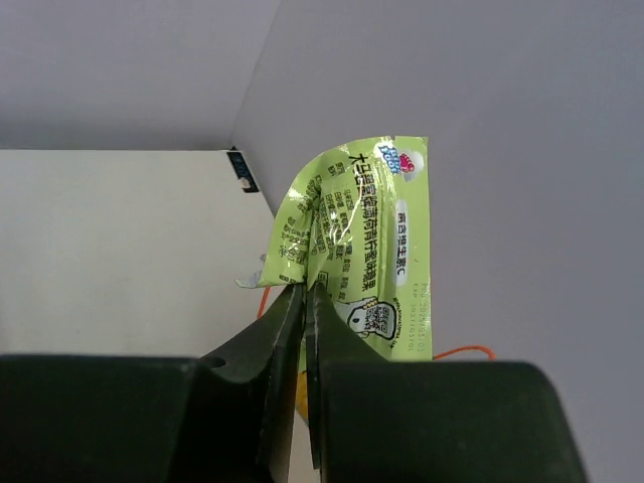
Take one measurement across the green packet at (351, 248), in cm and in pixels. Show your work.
True size: about 5.9 cm
Edge pixels: (267, 250), (428, 247)
Size in the image = sqrt((428 - 267)^2 + (250 - 247)^2) = 161 px
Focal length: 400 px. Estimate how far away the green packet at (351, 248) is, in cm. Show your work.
Depth = focal length * true size / size in the image = 400 * 5.9 / 161 = 14.7 cm
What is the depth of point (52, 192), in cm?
59.1
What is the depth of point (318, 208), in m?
0.143
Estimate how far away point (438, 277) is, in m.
0.498
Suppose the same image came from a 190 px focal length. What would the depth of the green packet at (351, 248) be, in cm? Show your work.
Depth = focal length * true size / size in the image = 190 * 5.9 / 161 = 7.0 cm
